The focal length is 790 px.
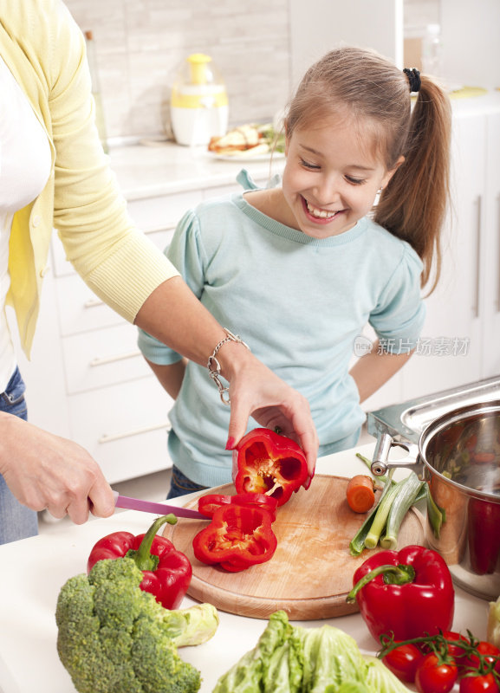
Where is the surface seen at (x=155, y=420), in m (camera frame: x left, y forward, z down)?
(0.31, 2.62, 0.25)

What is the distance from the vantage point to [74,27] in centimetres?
115

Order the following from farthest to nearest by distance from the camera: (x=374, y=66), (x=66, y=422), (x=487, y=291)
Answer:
(x=487, y=291) > (x=66, y=422) > (x=374, y=66)

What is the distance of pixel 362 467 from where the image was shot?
122 cm

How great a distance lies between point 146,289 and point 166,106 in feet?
6.47

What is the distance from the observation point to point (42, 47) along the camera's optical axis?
111 centimetres

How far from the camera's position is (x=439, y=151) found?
1424 mm

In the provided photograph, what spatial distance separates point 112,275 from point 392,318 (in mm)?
563

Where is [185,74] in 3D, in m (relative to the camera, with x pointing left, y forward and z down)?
(0.23, 2.86, -0.99)

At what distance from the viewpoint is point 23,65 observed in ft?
3.65

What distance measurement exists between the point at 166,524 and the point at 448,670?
45 cm

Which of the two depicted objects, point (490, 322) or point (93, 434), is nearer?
point (93, 434)

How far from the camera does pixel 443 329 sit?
293 cm

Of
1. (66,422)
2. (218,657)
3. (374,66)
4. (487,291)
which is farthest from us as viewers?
(487,291)

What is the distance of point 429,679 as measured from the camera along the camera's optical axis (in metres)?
0.73

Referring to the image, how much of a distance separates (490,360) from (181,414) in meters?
1.98

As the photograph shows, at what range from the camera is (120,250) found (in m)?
1.26

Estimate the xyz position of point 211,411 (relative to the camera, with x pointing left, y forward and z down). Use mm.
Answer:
(70, 1429, 117)

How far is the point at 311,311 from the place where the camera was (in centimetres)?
142

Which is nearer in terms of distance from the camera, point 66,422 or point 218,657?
point 218,657

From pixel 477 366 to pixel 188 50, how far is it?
65.0 inches

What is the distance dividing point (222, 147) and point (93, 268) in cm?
155

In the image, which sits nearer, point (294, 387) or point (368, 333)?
point (294, 387)
